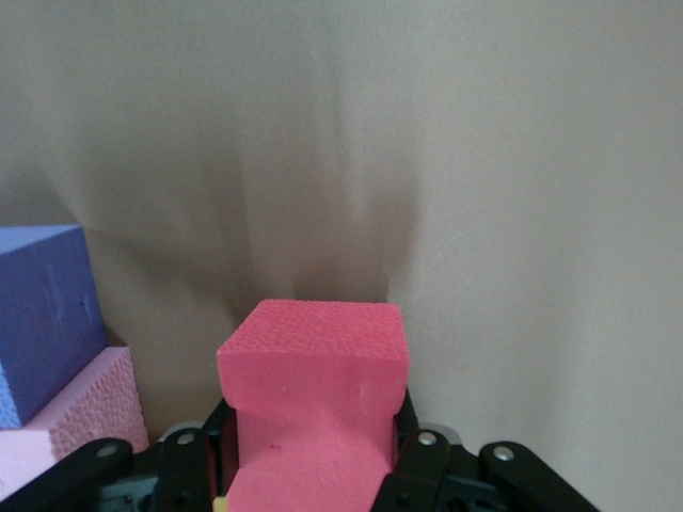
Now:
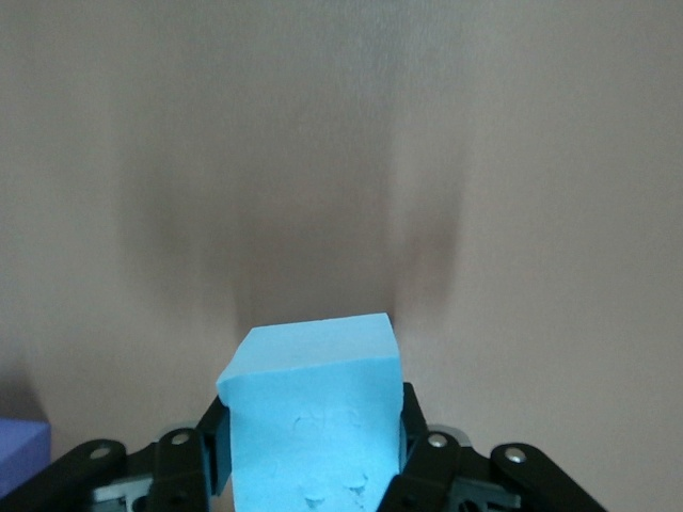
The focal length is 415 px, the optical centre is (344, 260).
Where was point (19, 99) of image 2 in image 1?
out of view
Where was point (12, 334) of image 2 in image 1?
[15, 123]
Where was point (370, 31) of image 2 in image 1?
out of view
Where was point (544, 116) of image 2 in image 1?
out of view
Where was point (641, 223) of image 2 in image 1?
out of view
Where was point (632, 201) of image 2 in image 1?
out of view
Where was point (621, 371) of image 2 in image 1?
out of view
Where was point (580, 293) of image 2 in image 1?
out of view
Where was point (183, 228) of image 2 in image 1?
out of view
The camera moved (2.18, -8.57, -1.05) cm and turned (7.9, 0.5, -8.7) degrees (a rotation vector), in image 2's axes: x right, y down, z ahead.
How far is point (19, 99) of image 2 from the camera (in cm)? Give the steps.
Same point in image 1: out of view, so can't triangulate
Depth ≈ 16.8 cm
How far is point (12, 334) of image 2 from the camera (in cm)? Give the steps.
Same point in image 1: (15, 123)
Lens distortion: small
Corrected for the turn = (15, 123) rotated by (-7.9, -0.5, 8.7) degrees = (43, 137)
Disparity in y = 137 - 334 = -197 px
Pixels from centre = 137 - 260 = -123 px
Depth = (focal length * move down - pixels from centre * move ahead) / disparity = (415 * (-8.57) - (-123) * (-1.05)) / (-197) = (-3556.55 - 129.15) / (-197) = -3685.7 / (-197) = 18.7 cm
